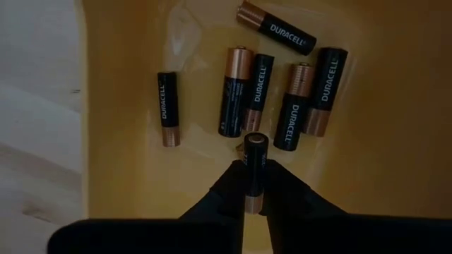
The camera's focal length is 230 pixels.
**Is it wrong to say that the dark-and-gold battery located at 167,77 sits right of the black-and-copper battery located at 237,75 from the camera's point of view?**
Yes

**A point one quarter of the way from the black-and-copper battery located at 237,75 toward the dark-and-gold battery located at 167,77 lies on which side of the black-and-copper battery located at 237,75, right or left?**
Left

